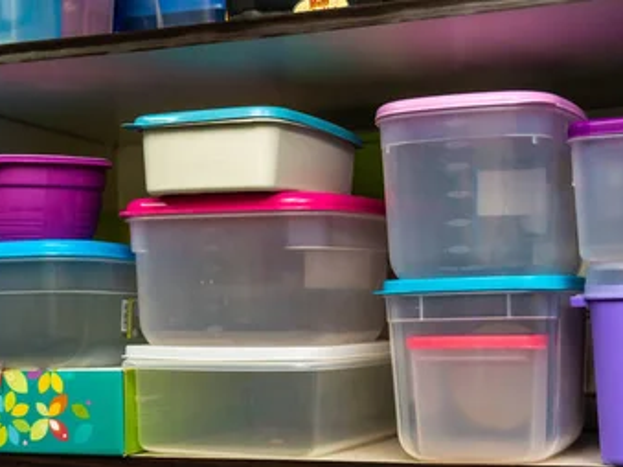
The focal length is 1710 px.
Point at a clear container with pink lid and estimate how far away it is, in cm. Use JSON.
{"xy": [260, 269], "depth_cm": 142.9}
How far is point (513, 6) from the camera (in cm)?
129.8
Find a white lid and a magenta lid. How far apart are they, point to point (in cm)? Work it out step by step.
White lid: pixel (260, 355), depth ≈ 140.7 cm
Magenta lid: pixel (254, 205), depth ≈ 140.2 cm
Offset in the image plane ≈ 12.4 cm
Depth offset = 140.7 - 140.2 = 0.5 cm
Total distance = √(offset in the image plane² + depth offset²) = √(12.4² + 0.5²) = 12.4 cm
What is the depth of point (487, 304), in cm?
134.8
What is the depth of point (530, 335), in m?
1.342
